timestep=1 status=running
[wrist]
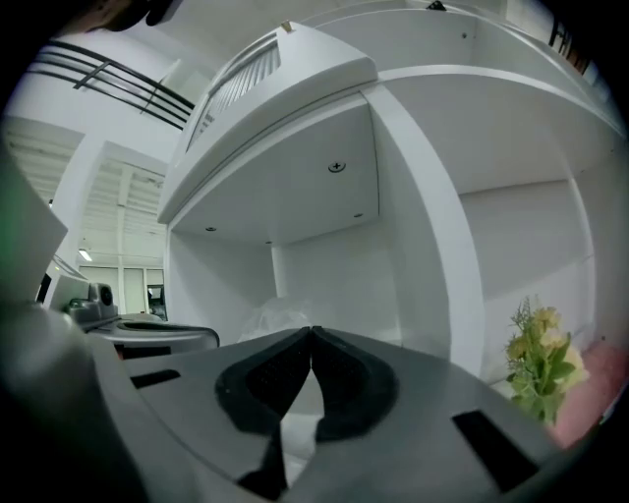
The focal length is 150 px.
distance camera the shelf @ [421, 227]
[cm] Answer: About 5.7 cm.
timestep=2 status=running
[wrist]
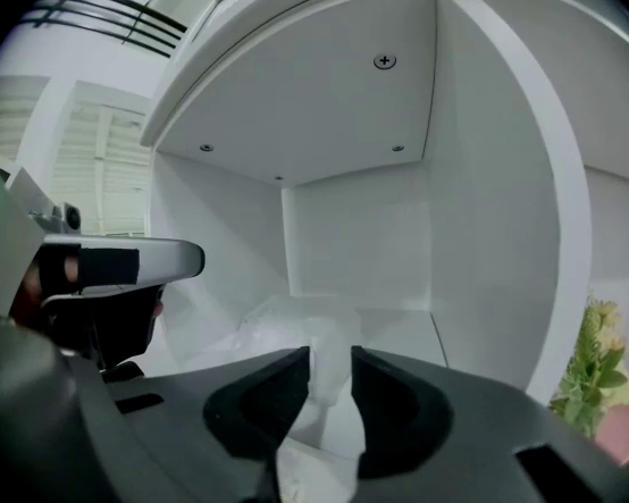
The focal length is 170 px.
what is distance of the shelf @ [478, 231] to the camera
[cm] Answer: About 6.9 cm.
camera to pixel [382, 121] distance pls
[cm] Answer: About 13.6 cm.
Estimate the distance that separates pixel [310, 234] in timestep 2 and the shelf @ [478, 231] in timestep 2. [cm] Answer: About 26.3 cm.
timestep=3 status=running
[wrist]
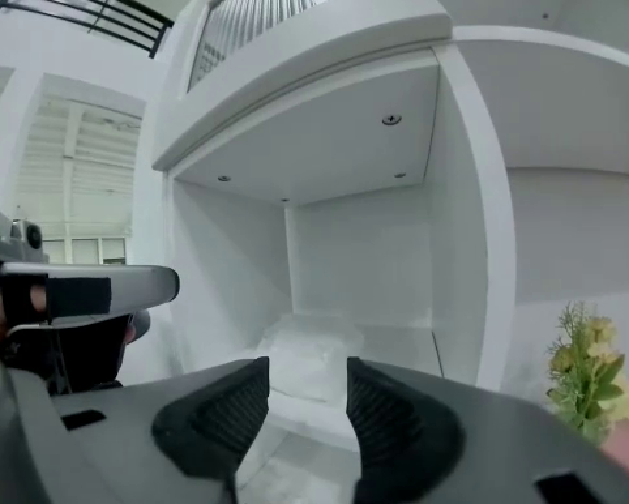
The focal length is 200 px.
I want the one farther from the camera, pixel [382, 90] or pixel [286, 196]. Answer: Pixel [286, 196].
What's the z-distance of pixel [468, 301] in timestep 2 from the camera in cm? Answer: About 8.2 cm.
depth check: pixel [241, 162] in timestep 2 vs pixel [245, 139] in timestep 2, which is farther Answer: Pixel [241, 162] in timestep 2.
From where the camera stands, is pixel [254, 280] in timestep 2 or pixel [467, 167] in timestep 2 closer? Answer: Pixel [467, 167] in timestep 2.
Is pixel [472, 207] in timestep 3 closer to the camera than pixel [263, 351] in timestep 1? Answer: Nope.
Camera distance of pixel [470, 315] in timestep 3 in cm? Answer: About 9.7 cm.
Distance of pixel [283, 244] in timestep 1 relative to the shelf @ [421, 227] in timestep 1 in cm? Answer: About 30.0 cm.
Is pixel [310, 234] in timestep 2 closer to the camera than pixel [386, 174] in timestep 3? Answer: Nope.
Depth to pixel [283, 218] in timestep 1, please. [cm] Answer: About 20.0 cm.
